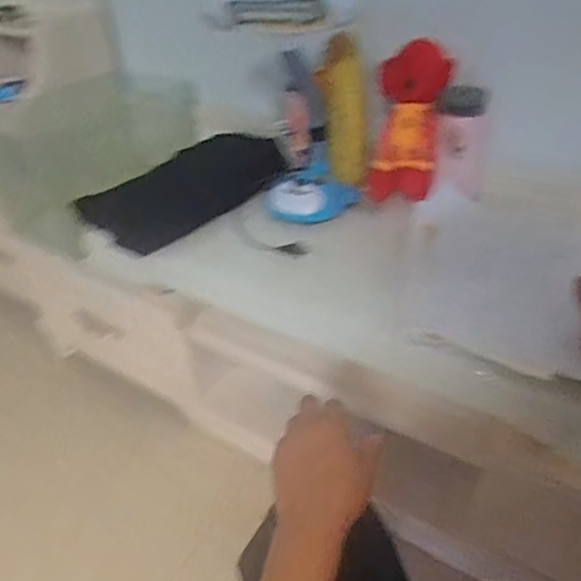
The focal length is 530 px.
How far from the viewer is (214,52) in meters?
1.068

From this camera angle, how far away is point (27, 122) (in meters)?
1.254

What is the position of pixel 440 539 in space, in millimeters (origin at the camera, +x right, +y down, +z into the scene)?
(246, 407, 871)

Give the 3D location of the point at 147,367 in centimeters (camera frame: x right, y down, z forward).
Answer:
(-30.0, 16.1, 112.0)

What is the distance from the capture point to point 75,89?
1.203 metres

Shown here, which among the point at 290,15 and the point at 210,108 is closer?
the point at 290,15

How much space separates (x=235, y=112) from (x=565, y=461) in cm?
91.6

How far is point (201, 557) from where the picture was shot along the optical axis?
97.1 cm

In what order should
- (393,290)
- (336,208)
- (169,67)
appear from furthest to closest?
(169,67)
(336,208)
(393,290)

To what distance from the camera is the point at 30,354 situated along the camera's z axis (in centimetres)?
143.7

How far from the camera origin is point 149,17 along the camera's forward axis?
1127 mm

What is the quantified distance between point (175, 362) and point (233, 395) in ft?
0.439

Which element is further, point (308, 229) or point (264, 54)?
point (264, 54)

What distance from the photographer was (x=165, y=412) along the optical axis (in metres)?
1.285

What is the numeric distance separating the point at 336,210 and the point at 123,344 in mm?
552

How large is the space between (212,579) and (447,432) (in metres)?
0.513

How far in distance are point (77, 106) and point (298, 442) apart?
1067 mm

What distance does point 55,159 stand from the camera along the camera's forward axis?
127.8 cm

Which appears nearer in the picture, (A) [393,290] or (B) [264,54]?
(A) [393,290]

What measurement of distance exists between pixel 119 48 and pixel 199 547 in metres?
1.094

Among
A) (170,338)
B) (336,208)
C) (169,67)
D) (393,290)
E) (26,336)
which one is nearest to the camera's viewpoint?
(393,290)

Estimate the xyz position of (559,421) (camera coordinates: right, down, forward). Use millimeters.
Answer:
(302, 147, 598)

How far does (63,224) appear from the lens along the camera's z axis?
1033 millimetres
